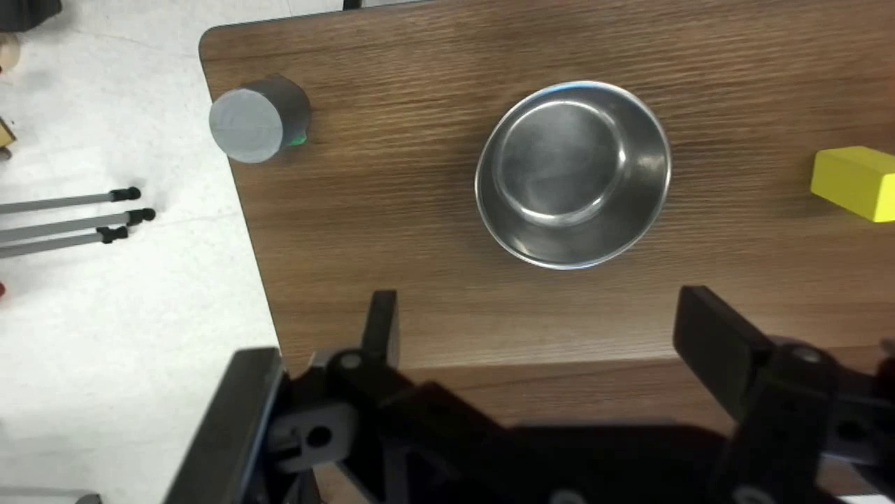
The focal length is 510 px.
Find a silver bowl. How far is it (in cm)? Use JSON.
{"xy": [573, 172], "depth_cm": 36.0}
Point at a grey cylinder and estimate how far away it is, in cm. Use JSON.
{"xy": [259, 117], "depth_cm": 29.3}
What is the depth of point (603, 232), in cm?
35.4
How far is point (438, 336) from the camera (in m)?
0.423
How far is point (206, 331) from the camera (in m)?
1.295
